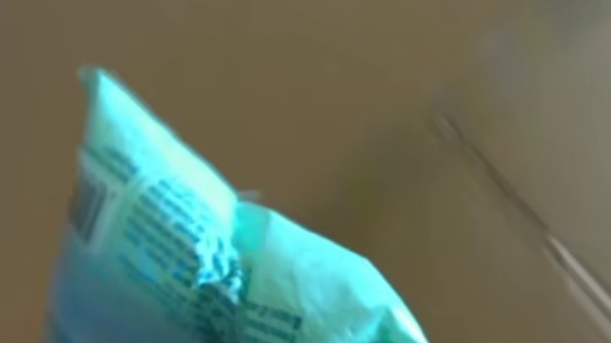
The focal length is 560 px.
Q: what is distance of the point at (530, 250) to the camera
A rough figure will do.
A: 0.56 m
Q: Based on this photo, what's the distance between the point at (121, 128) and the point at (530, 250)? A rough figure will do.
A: 0.53 m
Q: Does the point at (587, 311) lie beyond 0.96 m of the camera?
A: no
